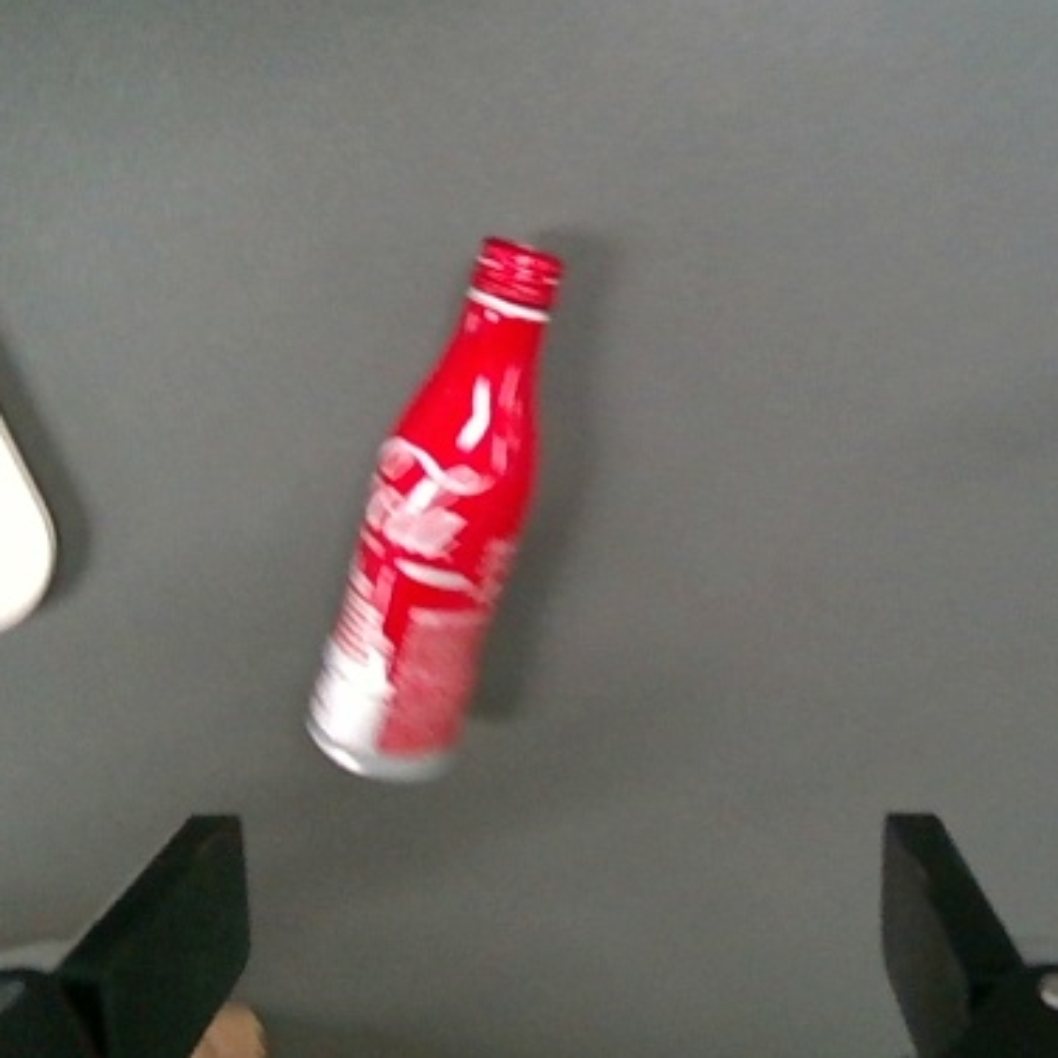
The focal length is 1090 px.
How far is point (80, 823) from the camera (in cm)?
42.0
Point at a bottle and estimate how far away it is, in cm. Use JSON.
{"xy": [443, 513], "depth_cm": 34.5}
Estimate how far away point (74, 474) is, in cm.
38.8
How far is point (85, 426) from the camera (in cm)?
38.4
